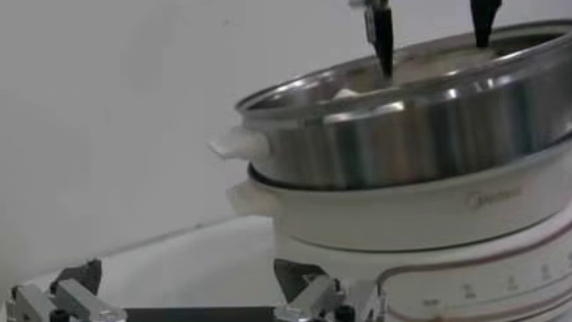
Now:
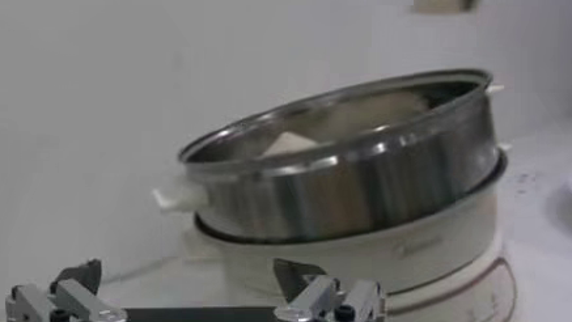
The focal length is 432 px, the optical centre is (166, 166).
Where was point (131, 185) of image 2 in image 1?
[180, 146]
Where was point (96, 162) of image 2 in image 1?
[146, 122]
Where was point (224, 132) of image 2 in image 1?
[283, 88]
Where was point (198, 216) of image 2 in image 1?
[252, 167]
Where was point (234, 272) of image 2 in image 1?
[289, 223]
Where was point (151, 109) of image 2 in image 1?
[202, 69]
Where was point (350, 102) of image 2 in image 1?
[414, 60]
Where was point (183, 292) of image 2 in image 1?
[230, 251]
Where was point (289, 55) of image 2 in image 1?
[348, 15]
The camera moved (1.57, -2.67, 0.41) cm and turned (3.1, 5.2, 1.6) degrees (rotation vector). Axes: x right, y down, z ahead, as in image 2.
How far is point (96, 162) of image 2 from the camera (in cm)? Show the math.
Match in image 1: (146, 122)
Lens distortion: small
Without the rotation = (146, 122) rotated by (-3.1, -5.2, -1.6) degrees = (106, 146)
Parallax in y = 146 - 162 = -16 px
Pixels from centre = 146 - 166 = -20 px
Depth = (focal length * move down - pixels from centre * move ahead) / parallax = (432 * (-2.67) - (-20) * 0.41) / (-16) = (-1153.44 - (-8.2)) / (-16) = -1145.24 / (-16) = 71.6 cm
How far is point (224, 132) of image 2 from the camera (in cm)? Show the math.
Match in image 1: (283, 88)
Lens distortion: small
Without the rotation = (283, 88) rotated by (-3.1, -5.2, -1.6) degrees = (239, 111)
Parallax in y = 111 - 132 = -21 px
Pixels from centre = 111 - 166 = -55 px
Depth = (focal length * move down - pixels from centre * move ahead) / parallax = (432 * (-2.67) - (-55) * 0.41) / (-21) = (-1153.44 - (-22.55)) / (-21) = -1130.89 / (-21) = 53.9 cm
